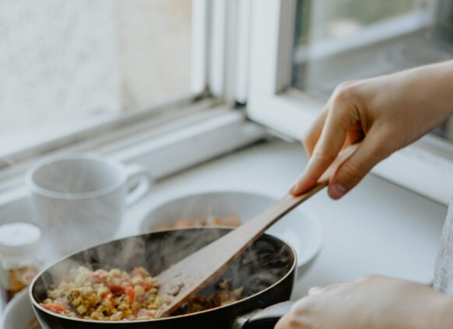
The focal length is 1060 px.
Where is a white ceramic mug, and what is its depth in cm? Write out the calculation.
Position in the image: (83, 197)
Edges: (33, 211), (150, 177)
Size in pixels = sqrt((150 - 33)^2 + (211 - 177)^2) = 122 px
True size: about 11.8 cm
Depth = focal length * true size / size in pixels = 1060 * 11.8 / 122 = 102.5 cm
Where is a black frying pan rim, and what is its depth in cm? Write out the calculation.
Position in the image: (169, 317)
Edges: (31, 301), (295, 264)
Size in pixels = sqrt((295 - 31)^2 + (301 - 264)^2) = 267 px
True size: about 22.3 cm
Depth = focal length * true size / size in pixels = 1060 * 22.3 / 267 = 88.5 cm
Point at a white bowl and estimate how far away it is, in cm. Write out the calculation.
Position in the image: (244, 211)
Edges: (152, 208), (322, 233)
Size in pixels = sqrt((322 - 152)^2 + (233 - 208)^2) = 172 px
True size: about 17.7 cm
Depth = focal length * true size / size in pixels = 1060 * 17.7 / 172 = 109.1 cm
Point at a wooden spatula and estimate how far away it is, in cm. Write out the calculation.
Position in the image: (227, 248)
Edges: (159, 309), (355, 148)
Size in pixels = sqrt((355 - 159)^2 + (309 - 148)^2) = 254 px
True size: about 22.0 cm
Depth = focal length * true size / size in pixels = 1060 * 22.0 / 254 = 91.8 cm
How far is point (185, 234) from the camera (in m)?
0.96
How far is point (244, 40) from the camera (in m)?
1.24
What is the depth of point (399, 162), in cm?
109.9
